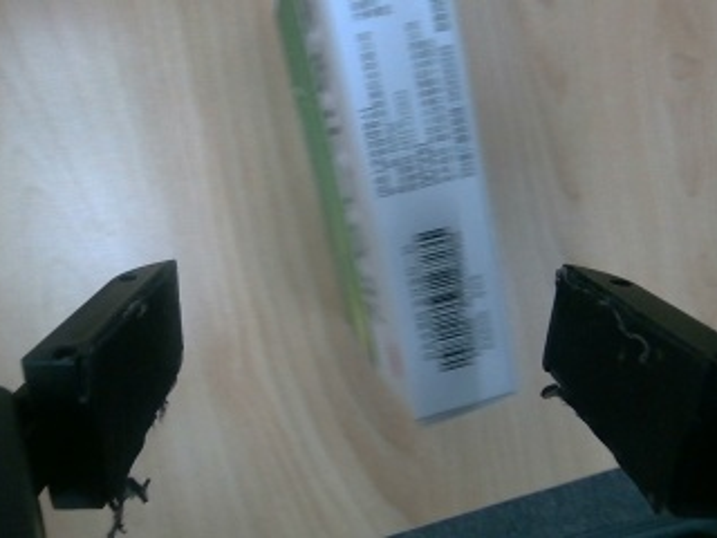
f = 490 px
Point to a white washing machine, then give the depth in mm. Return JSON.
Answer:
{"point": null, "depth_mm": null}
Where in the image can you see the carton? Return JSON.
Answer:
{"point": [408, 191]}
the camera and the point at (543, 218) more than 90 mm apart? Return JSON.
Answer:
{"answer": true}
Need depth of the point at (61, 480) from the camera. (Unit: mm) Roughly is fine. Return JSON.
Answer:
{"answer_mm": 64}
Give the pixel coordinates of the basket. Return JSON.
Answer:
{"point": null}
